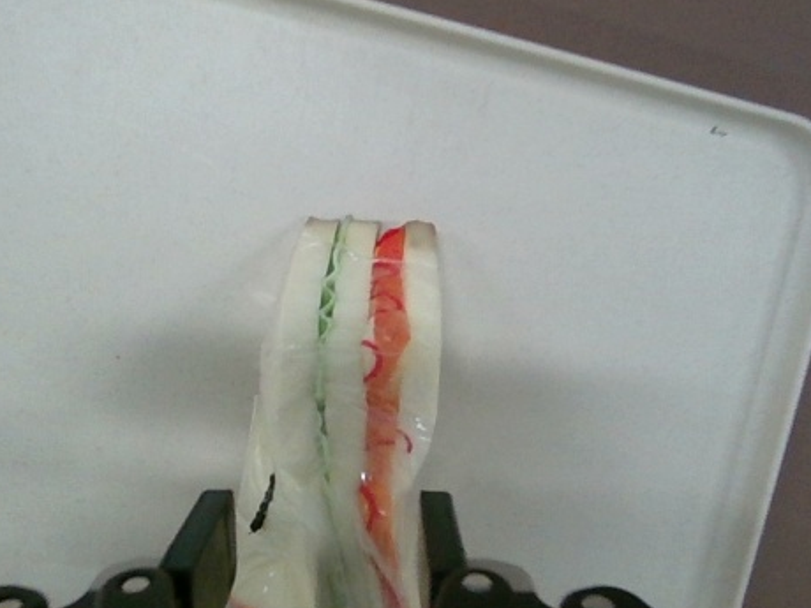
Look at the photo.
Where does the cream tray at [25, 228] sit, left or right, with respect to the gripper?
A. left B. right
A. left
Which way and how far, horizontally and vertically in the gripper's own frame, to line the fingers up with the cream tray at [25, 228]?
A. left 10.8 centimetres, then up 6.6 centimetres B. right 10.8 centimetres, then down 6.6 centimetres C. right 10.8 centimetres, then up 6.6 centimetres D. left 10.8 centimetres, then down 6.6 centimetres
A. left 10.8 centimetres, then up 6.6 centimetres
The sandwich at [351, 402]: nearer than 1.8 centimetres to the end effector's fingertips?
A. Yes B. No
B. No
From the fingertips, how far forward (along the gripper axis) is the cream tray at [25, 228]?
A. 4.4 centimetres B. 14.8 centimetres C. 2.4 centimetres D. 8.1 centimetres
D. 8.1 centimetres
